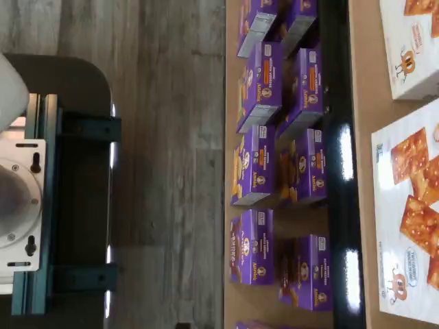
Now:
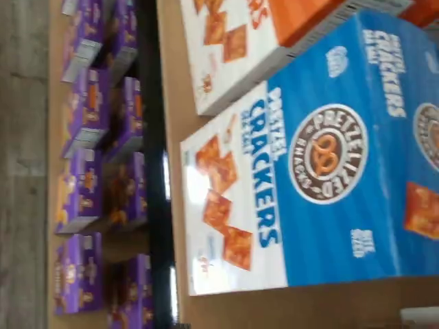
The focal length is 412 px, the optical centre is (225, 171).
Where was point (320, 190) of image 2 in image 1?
out of view
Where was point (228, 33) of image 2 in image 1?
out of view
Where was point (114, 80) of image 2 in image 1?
[287, 51]
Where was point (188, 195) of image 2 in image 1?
[380, 197]
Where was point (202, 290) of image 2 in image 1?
[398, 311]
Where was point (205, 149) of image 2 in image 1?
[405, 145]
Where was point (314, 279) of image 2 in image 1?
out of view
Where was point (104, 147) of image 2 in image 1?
[276, 123]
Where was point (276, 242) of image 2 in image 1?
out of view
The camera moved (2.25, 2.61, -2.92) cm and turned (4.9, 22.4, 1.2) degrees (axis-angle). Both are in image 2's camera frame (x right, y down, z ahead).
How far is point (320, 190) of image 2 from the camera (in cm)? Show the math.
In image 1: out of view, so can't triangulate
Estimated depth ≈ 23.4 cm
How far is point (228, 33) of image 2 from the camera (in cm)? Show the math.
In image 1: out of view, so can't triangulate
Estimated depth ≈ 36.5 cm
